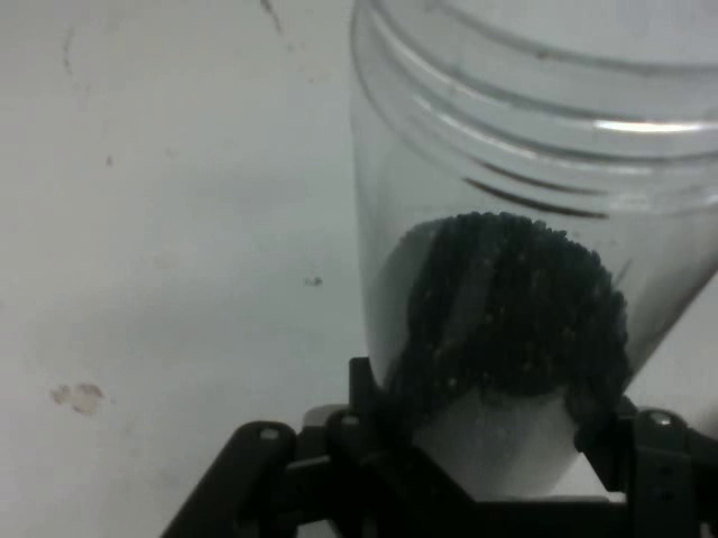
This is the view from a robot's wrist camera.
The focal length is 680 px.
- Please tell me whether the spot at [257, 339] or the spot at [18, 173] is farther from the camera.
[a] the spot at [18, 173]
[b] the spot at [257, 339]
- a
- Of the spot at [307, 130] and the spot at [43, 488], which sits deeper in the scene?
[a] the spot at [307, 130]
[b] the spot at [43, 488]
- a
- How far is the spot at [307, 130] away from the spot at [43, 488]?
[a] 38.4 cm
[b] 10.2 cm
[c] 19.8 cm
[d] 74.3 cm
- c
